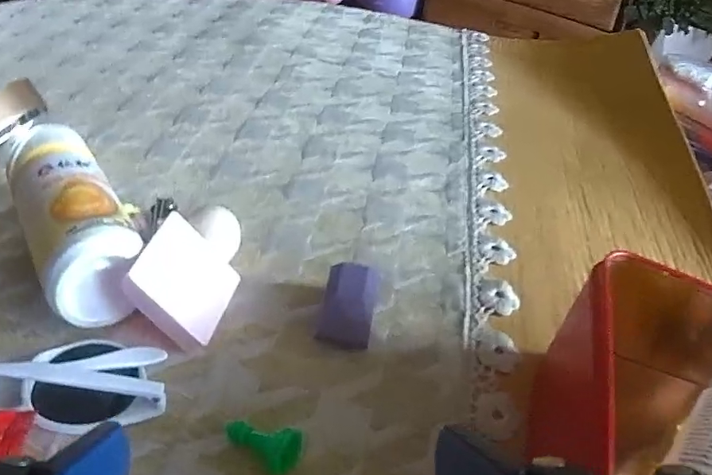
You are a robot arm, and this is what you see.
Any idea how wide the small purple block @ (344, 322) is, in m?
Around 0.02 meters, I'd say.

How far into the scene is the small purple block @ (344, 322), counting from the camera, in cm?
Close to 24 centimeters.

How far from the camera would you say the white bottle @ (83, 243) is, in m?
Approximately 0.21 meters.

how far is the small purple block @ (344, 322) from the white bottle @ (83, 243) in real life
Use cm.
It's about 11 centimeters.

